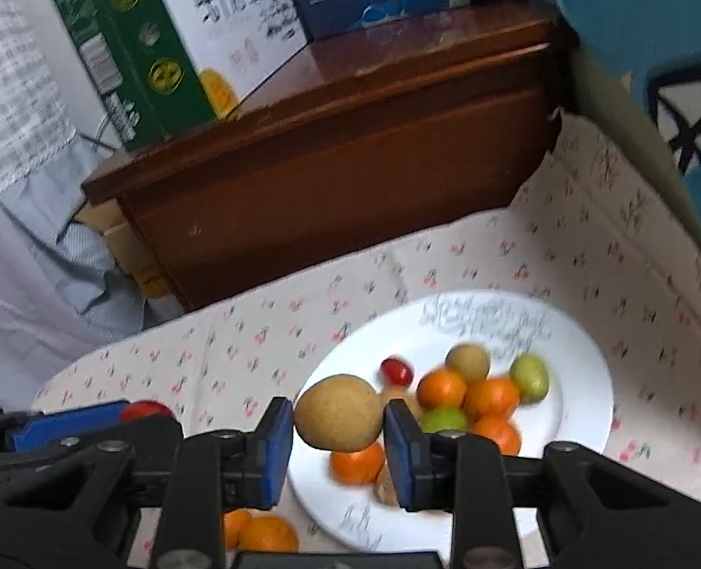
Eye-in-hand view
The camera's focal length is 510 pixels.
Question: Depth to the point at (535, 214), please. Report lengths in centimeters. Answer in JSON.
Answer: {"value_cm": 43}

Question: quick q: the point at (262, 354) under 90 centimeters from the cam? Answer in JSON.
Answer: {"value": true}

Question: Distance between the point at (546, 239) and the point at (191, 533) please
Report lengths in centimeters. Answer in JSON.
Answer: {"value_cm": 40}

